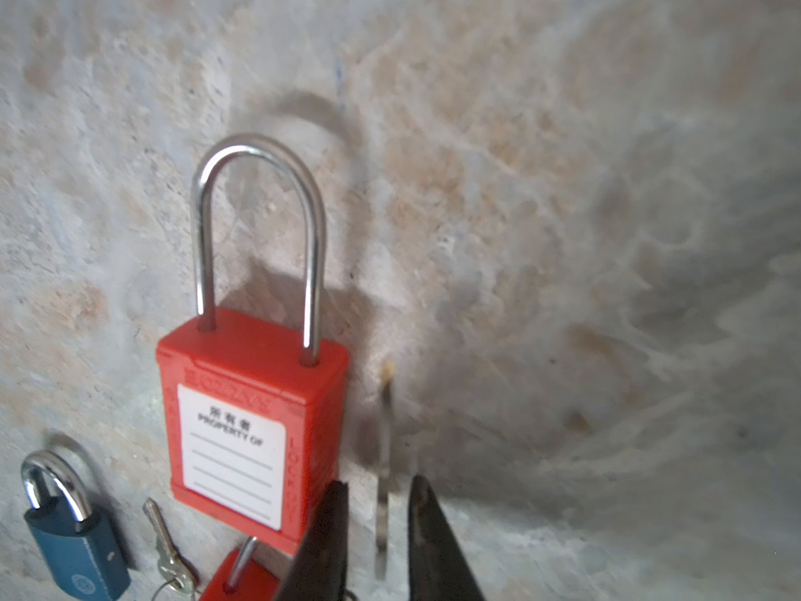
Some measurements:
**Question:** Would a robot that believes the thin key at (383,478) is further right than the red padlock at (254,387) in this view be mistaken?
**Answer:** no

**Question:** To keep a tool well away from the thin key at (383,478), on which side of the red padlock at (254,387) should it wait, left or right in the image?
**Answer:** left

